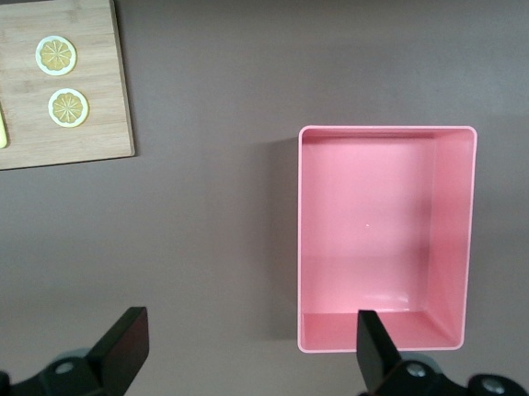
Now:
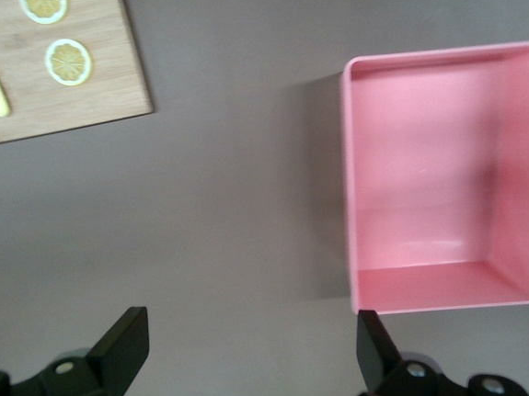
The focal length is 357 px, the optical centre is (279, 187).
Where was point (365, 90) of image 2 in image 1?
[319, 153]
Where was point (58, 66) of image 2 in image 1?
[58, 110]
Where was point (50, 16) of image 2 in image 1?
[59, 69]
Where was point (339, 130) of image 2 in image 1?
[295, 185]
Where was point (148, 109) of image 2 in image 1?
[131, 153]
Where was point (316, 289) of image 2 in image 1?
[267, 330]
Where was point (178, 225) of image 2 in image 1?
[145, 259]
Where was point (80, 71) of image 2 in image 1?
[77, 115]
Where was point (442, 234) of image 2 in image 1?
[383, 285]
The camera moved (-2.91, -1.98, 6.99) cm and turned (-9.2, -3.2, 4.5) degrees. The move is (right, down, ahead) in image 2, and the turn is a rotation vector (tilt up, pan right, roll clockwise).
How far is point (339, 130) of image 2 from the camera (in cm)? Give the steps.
In image 1: (295, 185)
Lens distortion: small
Corrected for the turn = (295, 185) rotated by (9.2, 3.2, -4.5) degrees = (313, 125)
Shift in x = 313 − 339 = -26 px
Pixels from centre = 313 − 279 = 34 px
Depth = (focal length × move right − pixels from centre × move ahead) ÷ shift = (357 × (-2.91) − 34 × 6.99) ÷ (-26) = (-1038.87 − 237.66) ÷ (-26) = -1276.53 ÷ (-26) = 49.1 cm
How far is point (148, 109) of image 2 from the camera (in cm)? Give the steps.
In image 1: (131, 153)
Lens distortion: small
Corrected for the turn = (131, 153) rotated by (9.2, 3.2, -4.5) degrees = (146, 106)
Shift in y = 106 − 109 = -3 px, too small to triangulate
Estimated depth ≈ 48.5 cm
